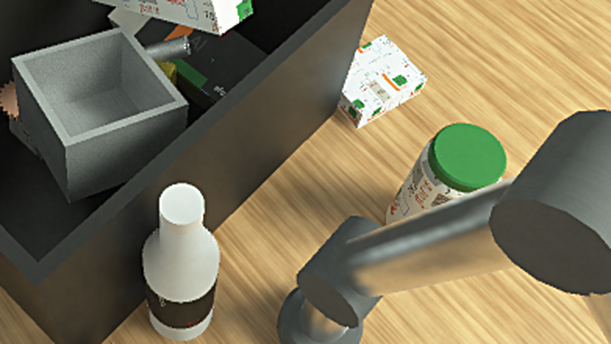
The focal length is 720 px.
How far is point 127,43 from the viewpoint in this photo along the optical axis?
603 mm

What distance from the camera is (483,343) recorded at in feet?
2.318

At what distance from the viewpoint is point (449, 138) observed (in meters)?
0.626

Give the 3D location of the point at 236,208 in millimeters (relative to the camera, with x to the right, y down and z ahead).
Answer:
(-71, 37, 727)

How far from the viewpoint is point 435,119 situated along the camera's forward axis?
0.818 meters

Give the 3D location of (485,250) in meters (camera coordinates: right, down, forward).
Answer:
(0.087, 0.039, 0.379)

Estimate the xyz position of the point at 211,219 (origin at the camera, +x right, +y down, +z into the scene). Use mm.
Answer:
(-90, 45, 677)

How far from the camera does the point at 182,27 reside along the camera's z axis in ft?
2.394

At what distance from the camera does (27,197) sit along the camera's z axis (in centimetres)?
69.4

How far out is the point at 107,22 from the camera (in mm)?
771

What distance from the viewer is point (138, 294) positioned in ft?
2.096

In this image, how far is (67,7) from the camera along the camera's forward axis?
693 millimetres
